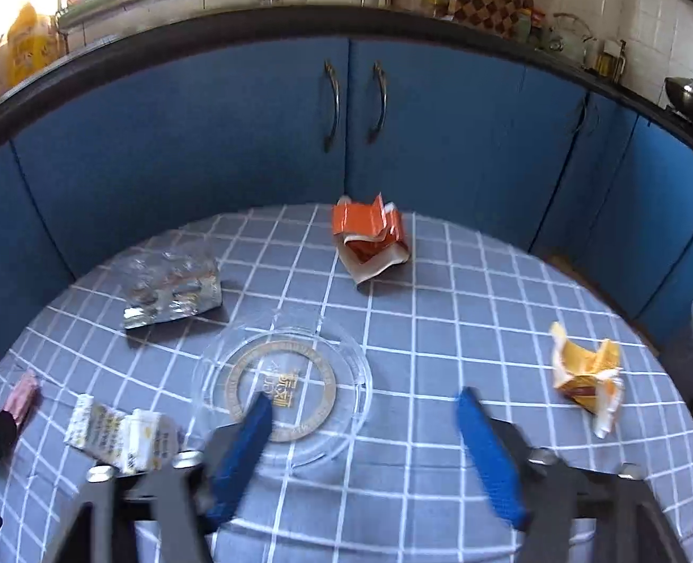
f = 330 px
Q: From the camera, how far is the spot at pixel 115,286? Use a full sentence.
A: From the viewpoint of this photo, the spot at pixel 115,286 is 20.4 cm away.
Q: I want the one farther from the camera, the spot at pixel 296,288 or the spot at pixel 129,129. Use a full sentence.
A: Between the spot at pixel 129,129 and the spot at pixel 296,288, the one that lies farther from the camera is the spot at pixel 129,129.
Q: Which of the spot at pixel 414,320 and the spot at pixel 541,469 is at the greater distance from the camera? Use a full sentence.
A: Comparing how far the spot at pixel 414,320 and the spot at pixel 541,469 are from the camera, the farther is the spot at pixel 414,320.
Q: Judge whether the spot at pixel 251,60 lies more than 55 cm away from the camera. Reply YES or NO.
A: NO
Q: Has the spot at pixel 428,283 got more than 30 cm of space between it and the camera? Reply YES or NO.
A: NO
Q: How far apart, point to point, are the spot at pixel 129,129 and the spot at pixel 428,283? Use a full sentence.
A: The vector from the spot at pixel 129,129 to the spot at pixel 428,283 has a length of 30.2 cm.
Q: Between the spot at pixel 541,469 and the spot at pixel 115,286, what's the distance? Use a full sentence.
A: Measured in 3D, the distance from the spot at pixel 541,469 to the spot at pixel 115,286 is 27.1 cm.
